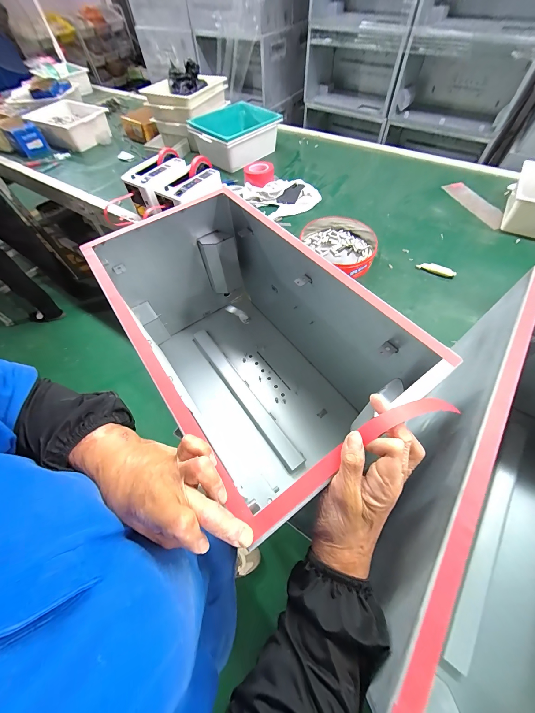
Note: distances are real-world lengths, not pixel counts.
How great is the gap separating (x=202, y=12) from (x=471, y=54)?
4.572 feet

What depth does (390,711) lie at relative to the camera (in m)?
0.17

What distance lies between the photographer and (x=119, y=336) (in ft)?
5.60

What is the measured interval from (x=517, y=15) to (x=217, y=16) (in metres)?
1.40

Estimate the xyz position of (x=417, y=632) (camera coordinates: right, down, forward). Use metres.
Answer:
(0.109, 0.201, 0.187)

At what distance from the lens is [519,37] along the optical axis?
3.634 ft

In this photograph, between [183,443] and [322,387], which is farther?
[322,387]

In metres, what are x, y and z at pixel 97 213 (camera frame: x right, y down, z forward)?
(-0.722, -0.607, 1.087)

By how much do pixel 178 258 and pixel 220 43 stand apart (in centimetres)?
174.8

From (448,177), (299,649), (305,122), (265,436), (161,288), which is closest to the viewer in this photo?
(299,649)

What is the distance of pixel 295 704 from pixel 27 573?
0.21m

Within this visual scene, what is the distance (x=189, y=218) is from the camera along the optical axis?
1.710 ft

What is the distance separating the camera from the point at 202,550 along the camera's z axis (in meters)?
0.20

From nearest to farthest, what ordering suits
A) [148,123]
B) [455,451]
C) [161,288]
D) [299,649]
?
[299,649]
[455,451]
[161,288]
[148,123]

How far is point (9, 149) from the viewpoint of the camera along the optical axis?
1307 mm

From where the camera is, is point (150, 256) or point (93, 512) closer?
point (93, 512)

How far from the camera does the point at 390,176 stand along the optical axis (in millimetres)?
1065

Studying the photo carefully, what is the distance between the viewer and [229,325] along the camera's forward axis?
735mm

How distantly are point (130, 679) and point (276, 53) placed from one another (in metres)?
2.48

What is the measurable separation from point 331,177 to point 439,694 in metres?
1.42

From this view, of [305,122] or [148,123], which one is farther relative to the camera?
[305,122]

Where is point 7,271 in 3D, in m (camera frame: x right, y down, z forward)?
(-1.414, -0.464, 1.395)

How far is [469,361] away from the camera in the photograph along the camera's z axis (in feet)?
1.25
